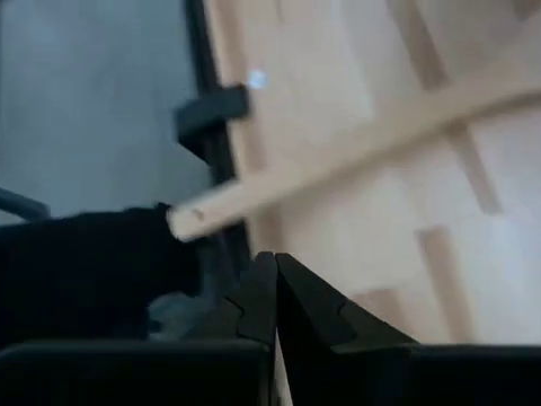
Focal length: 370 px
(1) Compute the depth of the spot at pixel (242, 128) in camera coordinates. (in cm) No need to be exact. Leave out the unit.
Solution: 26
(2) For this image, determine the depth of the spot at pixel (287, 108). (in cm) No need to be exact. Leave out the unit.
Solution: 26
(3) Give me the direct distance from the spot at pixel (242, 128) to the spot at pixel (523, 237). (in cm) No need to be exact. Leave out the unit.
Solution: 18
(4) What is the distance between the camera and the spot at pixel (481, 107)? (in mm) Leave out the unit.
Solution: 217
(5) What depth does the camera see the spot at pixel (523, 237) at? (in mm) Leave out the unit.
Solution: 197
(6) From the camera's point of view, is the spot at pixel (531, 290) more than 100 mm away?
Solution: yes
